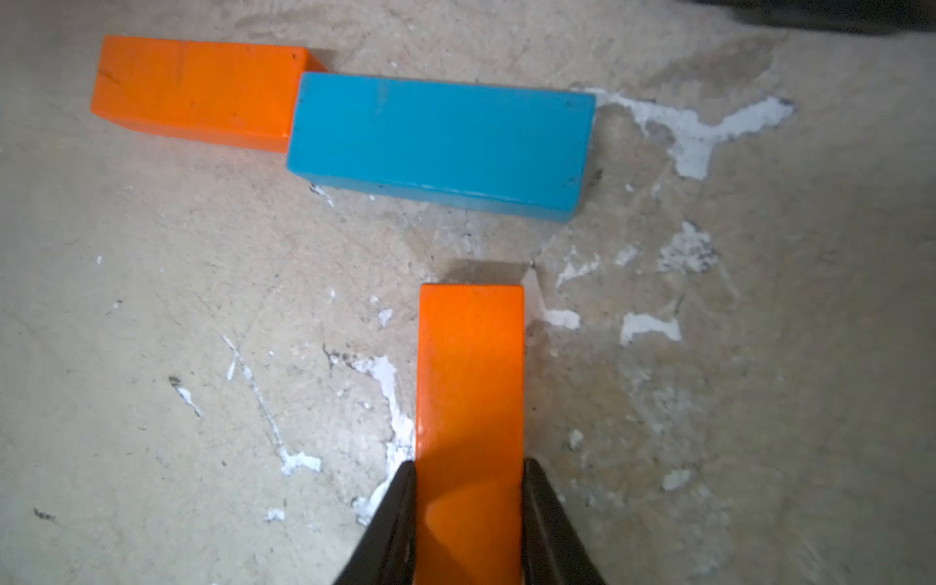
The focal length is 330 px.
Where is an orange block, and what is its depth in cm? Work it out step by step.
Pixel: (469, 379)
Opposite edges: (416, 434), (522, 435)
Apparent size = √((522 - 416)² + (435 - 434)²) = 106 px
True size ≈ 2.8 cm
Distance from the camera = focal length · true size / apparent size = 330 · 2.8 / 106 = 8.7 cm
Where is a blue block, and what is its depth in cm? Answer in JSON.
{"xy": [476, 147], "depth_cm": 9.1}
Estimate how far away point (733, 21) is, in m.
0.093
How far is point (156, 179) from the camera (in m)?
0.134
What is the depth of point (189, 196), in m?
0.130
